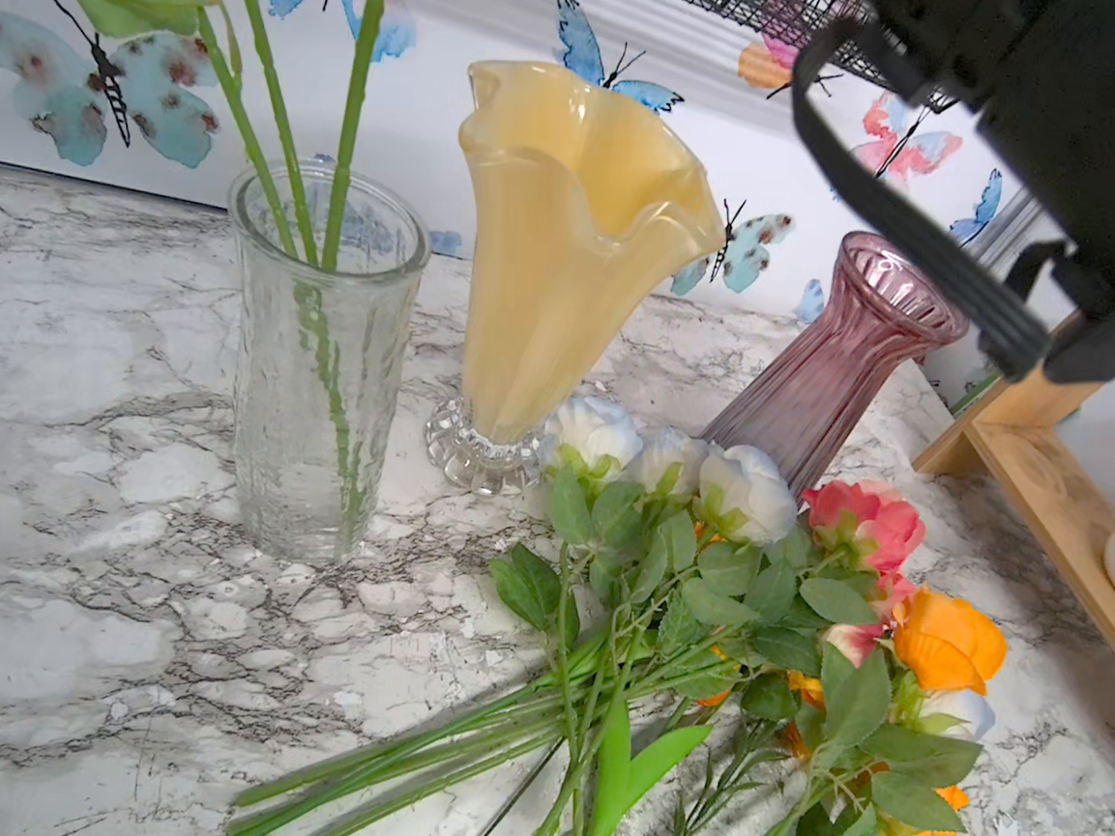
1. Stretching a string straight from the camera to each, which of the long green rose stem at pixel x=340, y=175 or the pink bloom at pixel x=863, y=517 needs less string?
the long green rose stem
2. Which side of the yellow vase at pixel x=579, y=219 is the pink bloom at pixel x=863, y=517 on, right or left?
right
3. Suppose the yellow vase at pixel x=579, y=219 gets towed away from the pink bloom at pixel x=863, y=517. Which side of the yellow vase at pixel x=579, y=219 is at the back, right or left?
right
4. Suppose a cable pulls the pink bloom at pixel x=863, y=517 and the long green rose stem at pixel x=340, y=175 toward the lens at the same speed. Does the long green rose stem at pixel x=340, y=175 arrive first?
yes
